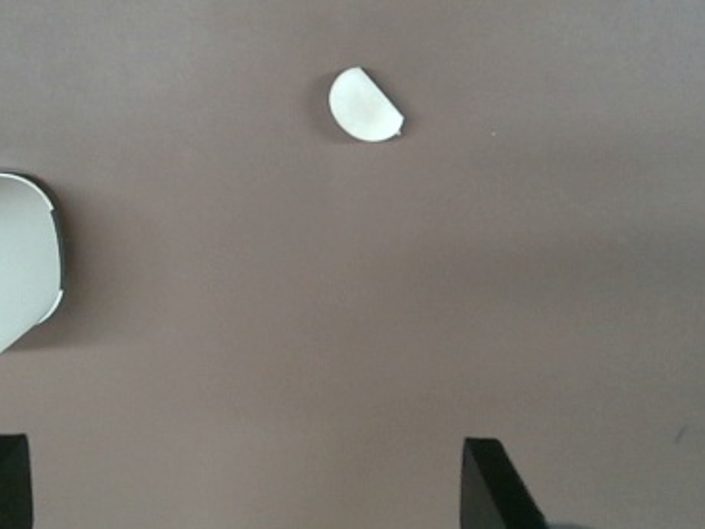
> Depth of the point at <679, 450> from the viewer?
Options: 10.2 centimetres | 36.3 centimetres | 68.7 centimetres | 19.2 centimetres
68.7 centimetres
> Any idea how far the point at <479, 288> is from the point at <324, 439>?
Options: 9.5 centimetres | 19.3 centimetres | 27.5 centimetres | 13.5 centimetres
19.3 centimetres
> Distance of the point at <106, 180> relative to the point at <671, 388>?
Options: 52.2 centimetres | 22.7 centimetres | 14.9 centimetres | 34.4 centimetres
52.2 centimetres
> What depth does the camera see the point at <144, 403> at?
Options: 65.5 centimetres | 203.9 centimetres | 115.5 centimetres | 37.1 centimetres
65.5 centimetres
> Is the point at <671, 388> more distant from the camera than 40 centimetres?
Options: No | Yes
Yes
